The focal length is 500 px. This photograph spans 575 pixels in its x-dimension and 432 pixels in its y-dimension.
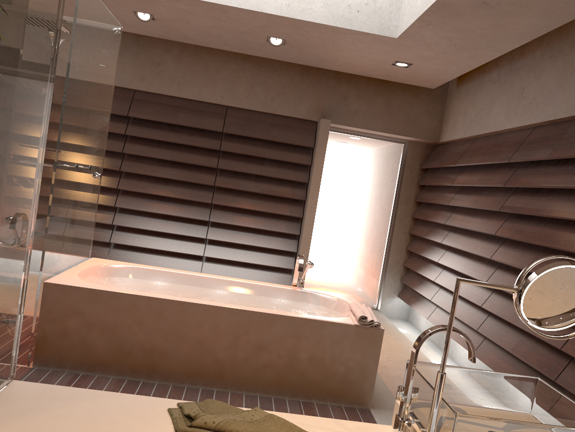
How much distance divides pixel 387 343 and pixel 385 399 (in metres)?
1.31

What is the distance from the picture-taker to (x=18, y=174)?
3.93 ft

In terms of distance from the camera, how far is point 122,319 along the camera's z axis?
113 inches

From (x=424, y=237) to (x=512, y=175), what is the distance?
1.60 m

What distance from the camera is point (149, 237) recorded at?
528 centimetres

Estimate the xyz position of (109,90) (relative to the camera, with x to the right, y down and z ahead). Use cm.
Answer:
(-126, -89, 354)

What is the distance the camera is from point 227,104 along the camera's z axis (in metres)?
5.27

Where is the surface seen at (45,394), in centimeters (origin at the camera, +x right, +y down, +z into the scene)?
(-64, 47, 132)

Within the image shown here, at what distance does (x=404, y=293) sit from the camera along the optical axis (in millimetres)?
5700

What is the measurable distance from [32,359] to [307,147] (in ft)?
11.2

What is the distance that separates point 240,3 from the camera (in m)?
3.69

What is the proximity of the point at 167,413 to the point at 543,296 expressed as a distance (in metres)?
0.97

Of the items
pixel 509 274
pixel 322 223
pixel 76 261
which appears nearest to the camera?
pixel 76 261

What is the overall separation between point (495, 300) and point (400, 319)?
2190 mm

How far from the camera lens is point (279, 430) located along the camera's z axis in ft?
4.16

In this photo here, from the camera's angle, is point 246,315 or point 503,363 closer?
point 246,315

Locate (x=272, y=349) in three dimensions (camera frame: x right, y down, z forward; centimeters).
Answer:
(-9, 79, 296)

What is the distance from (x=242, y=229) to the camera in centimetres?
538

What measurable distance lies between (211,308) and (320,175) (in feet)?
8.42

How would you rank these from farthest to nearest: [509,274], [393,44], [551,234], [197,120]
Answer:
[197,120], [393,44], [509,274], [551,234]

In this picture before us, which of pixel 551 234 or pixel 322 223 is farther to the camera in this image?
pixel 322 223

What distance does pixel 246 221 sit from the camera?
533 centimetres
